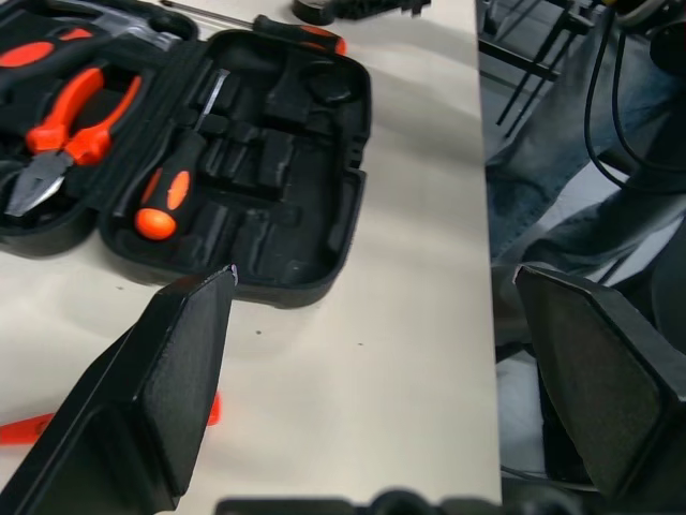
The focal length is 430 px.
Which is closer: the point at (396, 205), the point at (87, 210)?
The point at (87, 210).
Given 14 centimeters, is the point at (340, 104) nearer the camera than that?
No.
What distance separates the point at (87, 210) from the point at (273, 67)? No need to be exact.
20 centimeters.
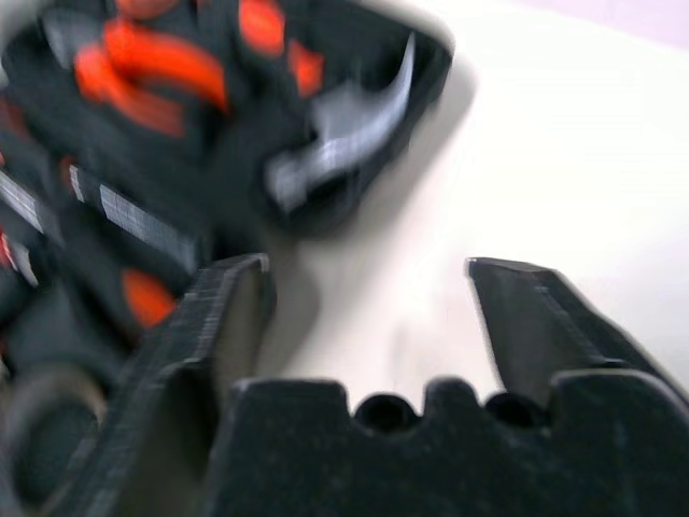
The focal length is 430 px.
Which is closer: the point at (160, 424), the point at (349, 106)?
The point at (160, 424).
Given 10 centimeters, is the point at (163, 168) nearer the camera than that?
No.
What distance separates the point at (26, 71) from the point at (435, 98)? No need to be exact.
24 centimeters.
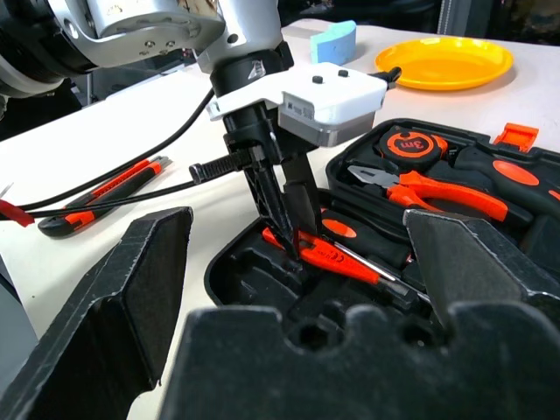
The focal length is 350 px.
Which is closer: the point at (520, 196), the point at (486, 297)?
The point at (486, 297).
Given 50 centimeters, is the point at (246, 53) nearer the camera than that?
Yes.
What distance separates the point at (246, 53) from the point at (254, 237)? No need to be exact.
14 centimeters.
